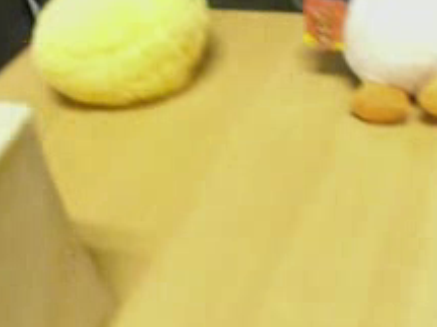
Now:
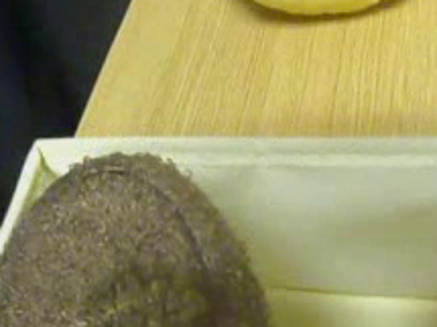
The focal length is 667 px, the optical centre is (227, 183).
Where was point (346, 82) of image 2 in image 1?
[85, 148]
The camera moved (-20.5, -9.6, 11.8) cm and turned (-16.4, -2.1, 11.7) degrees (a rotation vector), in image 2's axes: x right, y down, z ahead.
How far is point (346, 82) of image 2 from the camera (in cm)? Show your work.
Match in image 1: (85, 148)
Lens distortion: too large to triangulate
Depth ≈ 43.6 cm
